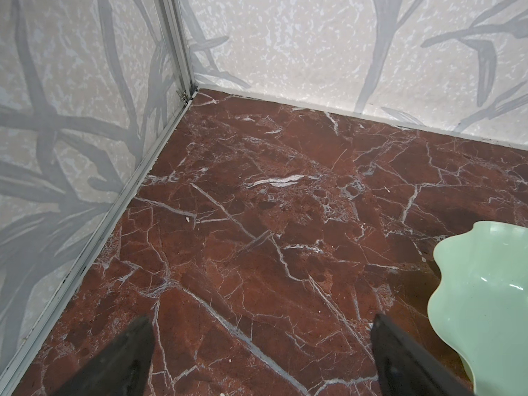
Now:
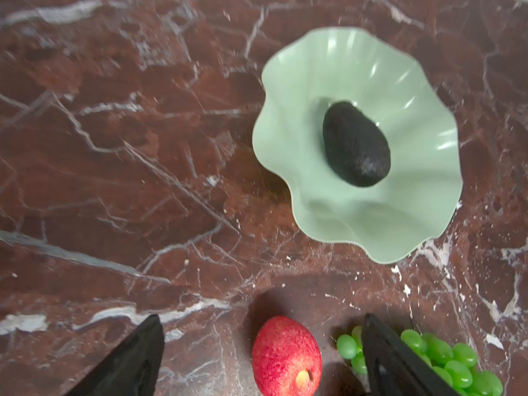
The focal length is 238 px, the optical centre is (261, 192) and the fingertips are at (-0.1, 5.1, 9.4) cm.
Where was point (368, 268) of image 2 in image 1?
out of view
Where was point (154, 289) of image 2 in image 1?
out of view
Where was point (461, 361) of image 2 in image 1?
out of view
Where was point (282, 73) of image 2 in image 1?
[449, 254]
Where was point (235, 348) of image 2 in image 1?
out of view
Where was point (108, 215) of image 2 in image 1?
[292, 333]
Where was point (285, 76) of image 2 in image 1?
[452, 257]
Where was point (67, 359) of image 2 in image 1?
out of view
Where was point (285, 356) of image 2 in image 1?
out of view
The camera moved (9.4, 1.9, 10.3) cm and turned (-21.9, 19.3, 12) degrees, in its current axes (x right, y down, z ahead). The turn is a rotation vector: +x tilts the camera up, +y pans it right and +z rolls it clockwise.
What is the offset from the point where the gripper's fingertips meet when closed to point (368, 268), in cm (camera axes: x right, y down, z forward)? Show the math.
In image 1: out of view, so can't triangulate
Estimated depth ~ 27.0 cm
Right of the camera ~ 12.2 cm
Down from the camera ~ 8.0 cm
From the fingertips = (right, down, depth) - fingertips = (12.2, 8.0, 27.0) - (-0.1, 5.1, 9.4) = (12.3, 2.9, 17.6) cm
Is that point where the fingertips would close? no
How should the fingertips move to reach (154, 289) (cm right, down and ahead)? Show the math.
In image 1: out of view, so can't triangulate
Estimated depth ~ 21.3 cm
Right of the camera ~ -9.6 cm
Down from the camera ~ 8.1 cm
From the fingertips = (right, down, depth) - fingertips = (-9.6, 8.1, 21.3) - (-0.1, 5.1, 9.4) = (-9.5, 3.0, 11.9) cm
Is that point where the fingertips would close? no
